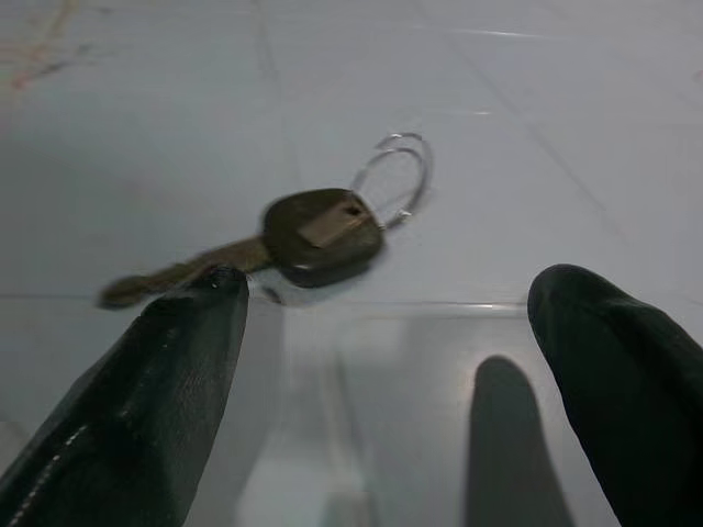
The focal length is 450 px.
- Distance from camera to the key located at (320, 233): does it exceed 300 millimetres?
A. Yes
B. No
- B
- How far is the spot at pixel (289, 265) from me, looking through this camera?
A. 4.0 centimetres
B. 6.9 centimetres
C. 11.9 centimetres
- C
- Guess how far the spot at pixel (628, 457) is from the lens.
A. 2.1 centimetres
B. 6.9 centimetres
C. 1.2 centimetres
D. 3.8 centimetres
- B
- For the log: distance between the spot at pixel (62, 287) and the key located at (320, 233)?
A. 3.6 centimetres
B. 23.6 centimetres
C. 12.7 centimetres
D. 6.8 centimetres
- D
